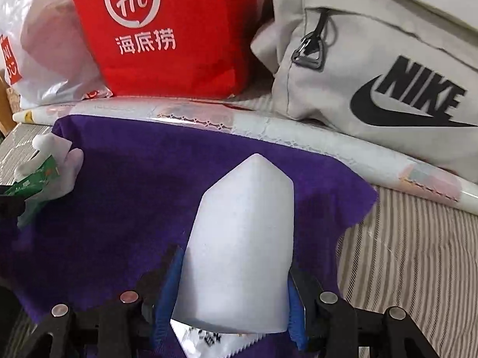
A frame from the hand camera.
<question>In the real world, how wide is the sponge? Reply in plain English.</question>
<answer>The sponge: about 0.051 m.</answer>
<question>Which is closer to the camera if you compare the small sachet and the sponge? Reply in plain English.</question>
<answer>Looks like the sponge.</answer>
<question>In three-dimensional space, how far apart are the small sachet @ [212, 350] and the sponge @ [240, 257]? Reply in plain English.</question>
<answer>The distance is about 0.084 m.</answer>
